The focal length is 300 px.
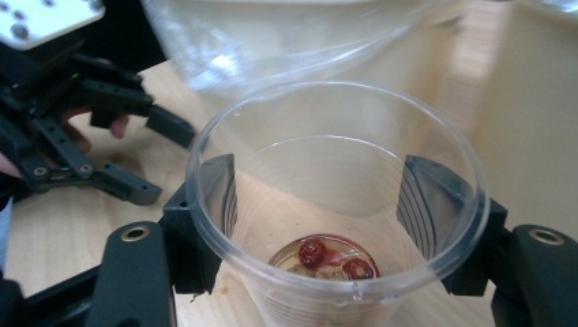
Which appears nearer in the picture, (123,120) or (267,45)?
(267,45)

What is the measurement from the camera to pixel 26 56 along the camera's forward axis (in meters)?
0.174

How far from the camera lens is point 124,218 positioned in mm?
223

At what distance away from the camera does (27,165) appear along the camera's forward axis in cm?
16.8

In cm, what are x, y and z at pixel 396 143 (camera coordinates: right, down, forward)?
(3.9, -0.7, 10.8)

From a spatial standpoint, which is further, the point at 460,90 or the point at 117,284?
the point at 460,90

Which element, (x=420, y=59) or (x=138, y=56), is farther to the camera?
(x=138, y=56)

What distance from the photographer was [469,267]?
0.069m

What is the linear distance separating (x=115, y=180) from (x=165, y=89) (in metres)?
0.218

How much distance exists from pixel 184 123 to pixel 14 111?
0.105m

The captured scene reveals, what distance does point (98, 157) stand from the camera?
0.289 meters

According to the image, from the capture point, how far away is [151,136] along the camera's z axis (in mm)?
298

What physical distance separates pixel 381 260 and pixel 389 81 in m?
0.082

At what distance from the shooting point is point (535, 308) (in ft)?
0.159

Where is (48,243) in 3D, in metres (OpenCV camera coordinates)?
(-0.179, 0.060, 0.219)

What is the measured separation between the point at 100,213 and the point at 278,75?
199 millimetres

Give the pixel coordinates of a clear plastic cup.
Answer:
[337,205]

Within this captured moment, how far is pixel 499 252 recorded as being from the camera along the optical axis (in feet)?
0.210
